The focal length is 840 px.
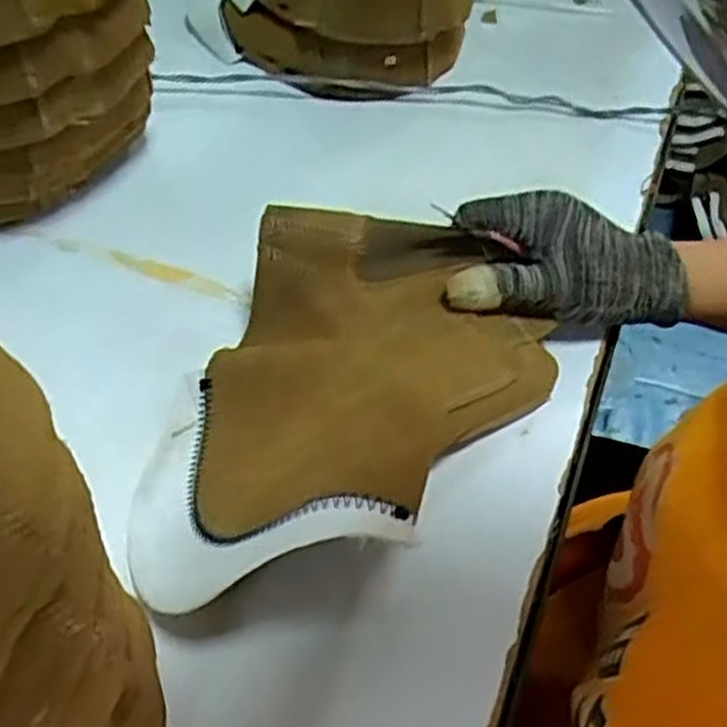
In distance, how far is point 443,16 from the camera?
0.659 m

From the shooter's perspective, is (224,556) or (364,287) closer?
(224,556)

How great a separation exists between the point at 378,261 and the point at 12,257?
236mm

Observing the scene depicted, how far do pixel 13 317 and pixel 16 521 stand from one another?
33.5 cm

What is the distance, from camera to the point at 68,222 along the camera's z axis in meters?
0.567

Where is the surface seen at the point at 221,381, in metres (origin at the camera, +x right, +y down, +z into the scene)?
(-0.074, 0.010, 0.441)

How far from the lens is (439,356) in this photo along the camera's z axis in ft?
1.440

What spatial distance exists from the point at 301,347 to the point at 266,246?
0.195ft

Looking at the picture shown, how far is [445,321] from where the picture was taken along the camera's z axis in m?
0.464

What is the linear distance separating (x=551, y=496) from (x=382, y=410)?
0.355 feet

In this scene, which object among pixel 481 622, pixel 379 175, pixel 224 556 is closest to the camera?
pixel 224 556

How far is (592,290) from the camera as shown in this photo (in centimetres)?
46.4

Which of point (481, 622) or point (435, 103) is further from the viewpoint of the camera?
point (435, 103)

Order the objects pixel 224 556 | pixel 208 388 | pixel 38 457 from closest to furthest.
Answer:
pixel 38 457 → pixel 224 556 → pixel 208 388

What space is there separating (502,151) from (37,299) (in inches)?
14.53

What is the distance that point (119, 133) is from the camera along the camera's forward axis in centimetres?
57.5

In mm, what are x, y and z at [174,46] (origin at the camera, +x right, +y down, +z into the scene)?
(-185, -311, 833)

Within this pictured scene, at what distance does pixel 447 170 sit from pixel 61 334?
1.066ft

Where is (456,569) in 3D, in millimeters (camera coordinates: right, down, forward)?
(44, 97, 391)

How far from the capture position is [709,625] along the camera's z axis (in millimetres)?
278

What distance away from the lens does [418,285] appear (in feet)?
1.527

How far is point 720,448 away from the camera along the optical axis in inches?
13.38
